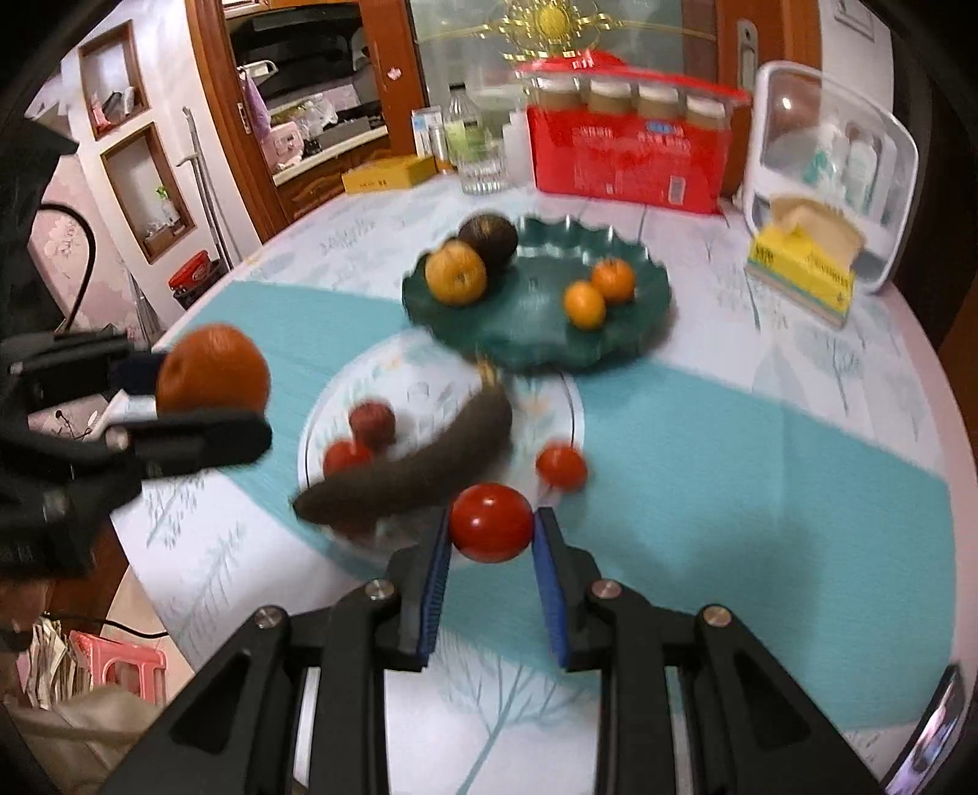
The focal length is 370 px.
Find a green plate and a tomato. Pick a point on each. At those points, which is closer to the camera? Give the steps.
Green plate: pixel (648, 306), depth ≈ 27.9 cm
Tomato: pixel (492, 522), depth ≈ 10.8 cm
Compare the depths: 10.8 < 27.9
Closer to the camera: tomato
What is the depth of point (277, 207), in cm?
108.0
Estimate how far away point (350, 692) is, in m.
0.048
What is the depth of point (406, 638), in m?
0.068
